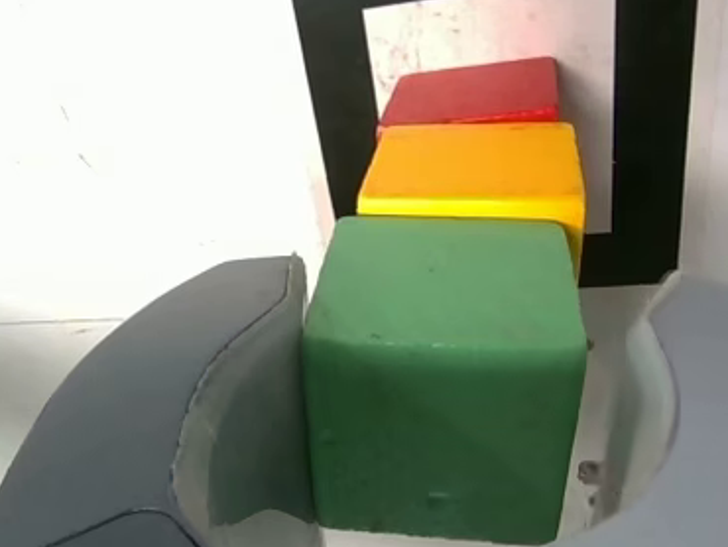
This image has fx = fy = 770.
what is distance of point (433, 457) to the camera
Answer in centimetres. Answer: Around 11.6 centimeters.
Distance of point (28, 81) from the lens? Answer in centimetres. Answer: Around 23.0 centimeters.
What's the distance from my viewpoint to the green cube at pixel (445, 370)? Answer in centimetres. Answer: Around 11.0 centimeters.
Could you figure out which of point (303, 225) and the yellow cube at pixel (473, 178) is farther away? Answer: Point (303, 225).
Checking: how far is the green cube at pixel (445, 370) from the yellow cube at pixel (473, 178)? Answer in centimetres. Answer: Around 5.1 centimeters.
